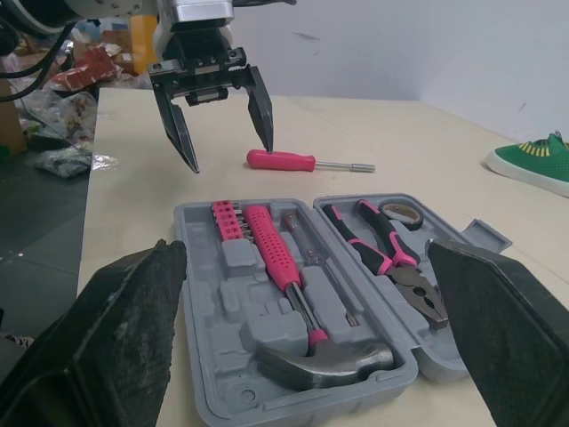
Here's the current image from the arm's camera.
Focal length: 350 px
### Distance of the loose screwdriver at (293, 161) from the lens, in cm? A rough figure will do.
approximately 44 centimetres

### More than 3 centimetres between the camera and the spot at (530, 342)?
yes

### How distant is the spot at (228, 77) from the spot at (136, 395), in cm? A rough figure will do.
approximately 27 centimetres

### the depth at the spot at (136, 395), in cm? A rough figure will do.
approximately 6 centimetres

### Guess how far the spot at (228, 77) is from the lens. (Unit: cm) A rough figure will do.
approximately 29 centimetres

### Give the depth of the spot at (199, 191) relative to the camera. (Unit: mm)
approximately 361 millimetres

